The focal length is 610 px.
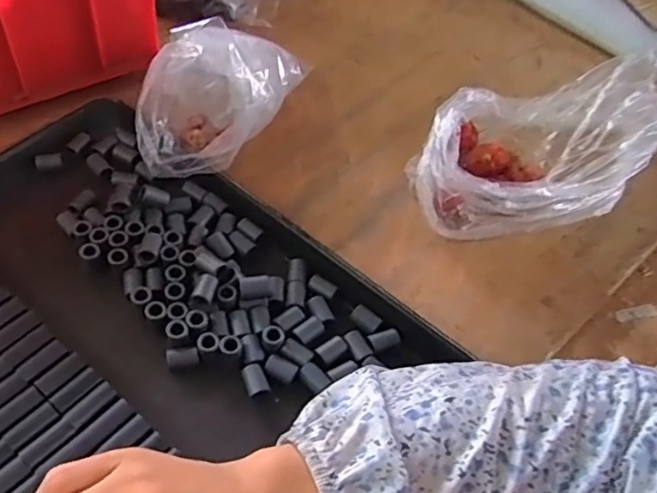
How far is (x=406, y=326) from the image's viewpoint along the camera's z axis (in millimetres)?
415

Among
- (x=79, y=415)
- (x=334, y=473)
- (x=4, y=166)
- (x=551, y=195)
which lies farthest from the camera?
(x=551, y=195)

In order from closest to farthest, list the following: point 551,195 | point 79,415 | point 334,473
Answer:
point 334,473 → point 79,415 → point 551,195

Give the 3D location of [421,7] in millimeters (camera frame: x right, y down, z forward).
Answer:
(99, -262, 715)

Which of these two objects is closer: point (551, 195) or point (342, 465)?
point (342, 465)

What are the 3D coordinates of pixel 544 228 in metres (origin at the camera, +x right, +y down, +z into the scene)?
(0.165, -0.013, 0.501)

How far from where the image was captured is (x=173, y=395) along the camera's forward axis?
37.2cm

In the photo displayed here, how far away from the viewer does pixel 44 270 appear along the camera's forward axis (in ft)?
1.302

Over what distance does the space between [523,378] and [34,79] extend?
439 mm

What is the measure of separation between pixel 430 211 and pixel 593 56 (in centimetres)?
34.3

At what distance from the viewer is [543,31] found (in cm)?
69.2

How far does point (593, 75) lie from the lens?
0.564m

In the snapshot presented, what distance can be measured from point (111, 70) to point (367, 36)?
0.835 ft

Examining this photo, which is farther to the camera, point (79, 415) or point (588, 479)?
point (79, 415)

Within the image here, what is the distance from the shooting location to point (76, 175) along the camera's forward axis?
46.0cm

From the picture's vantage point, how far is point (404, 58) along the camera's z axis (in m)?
0.632

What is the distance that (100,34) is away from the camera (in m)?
0.509

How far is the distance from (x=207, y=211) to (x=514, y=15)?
44.8 centimetres

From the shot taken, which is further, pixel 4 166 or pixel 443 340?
pixel 4 166

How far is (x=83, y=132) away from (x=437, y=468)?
1.224 ft

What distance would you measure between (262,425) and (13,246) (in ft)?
0.699

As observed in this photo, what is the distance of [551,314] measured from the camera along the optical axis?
464 mm

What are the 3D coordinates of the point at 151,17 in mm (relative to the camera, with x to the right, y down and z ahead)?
(-152, -195, 524)
